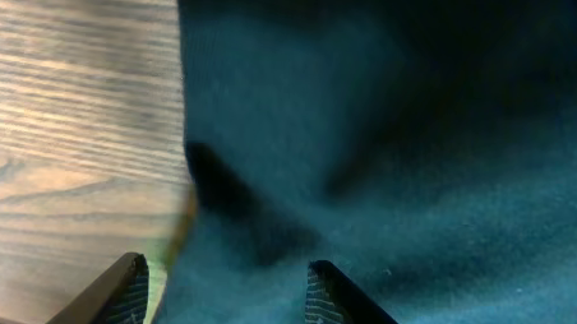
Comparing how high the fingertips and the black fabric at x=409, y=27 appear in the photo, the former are lower.
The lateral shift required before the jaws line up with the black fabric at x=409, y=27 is 3.0 cm right.
